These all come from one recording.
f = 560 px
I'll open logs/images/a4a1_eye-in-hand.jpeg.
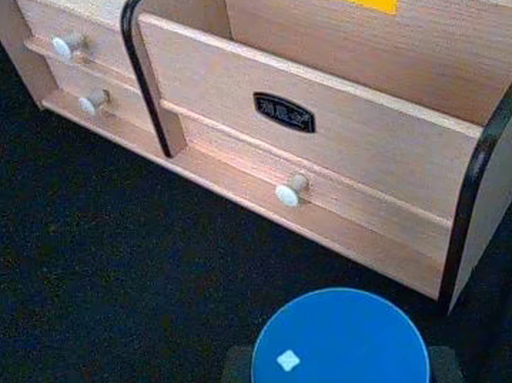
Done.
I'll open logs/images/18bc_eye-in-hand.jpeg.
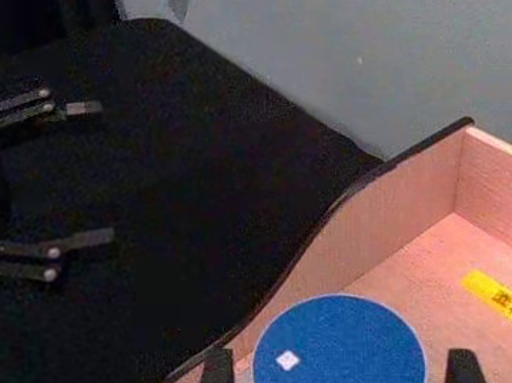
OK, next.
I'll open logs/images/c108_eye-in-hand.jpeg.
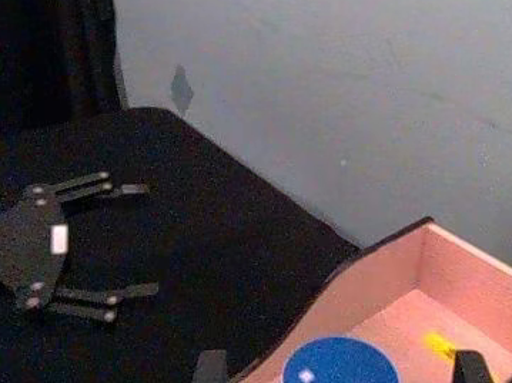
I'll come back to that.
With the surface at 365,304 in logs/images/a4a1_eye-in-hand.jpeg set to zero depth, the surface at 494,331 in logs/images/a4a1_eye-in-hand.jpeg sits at 7.7 centimetres.
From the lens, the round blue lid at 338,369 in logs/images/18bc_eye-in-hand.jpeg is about 14.7 centimetres away.
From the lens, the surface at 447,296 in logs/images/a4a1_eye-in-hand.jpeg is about 21.8 centimetres away.
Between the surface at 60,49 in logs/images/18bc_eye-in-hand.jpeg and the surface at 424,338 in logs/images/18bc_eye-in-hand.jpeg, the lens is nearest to the surface at 424,338 in logs/images/18bc_eye-in-hand.jpeg.
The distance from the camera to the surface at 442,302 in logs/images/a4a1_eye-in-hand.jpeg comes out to 22.2 centimetres.
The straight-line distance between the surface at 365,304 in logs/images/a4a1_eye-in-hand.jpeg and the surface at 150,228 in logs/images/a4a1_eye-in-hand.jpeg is 16.4 centimetres.
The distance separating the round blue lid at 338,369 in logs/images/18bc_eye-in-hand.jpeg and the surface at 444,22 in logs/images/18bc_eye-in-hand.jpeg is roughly 27.8 centimetres.
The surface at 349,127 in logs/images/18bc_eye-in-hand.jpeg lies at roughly 50.6 centimetres from the camera.
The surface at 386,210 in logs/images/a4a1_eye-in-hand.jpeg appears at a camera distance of 23.5 centimetres.
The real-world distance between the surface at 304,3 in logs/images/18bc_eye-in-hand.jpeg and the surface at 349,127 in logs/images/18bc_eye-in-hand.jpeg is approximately 11.5 centimetres.
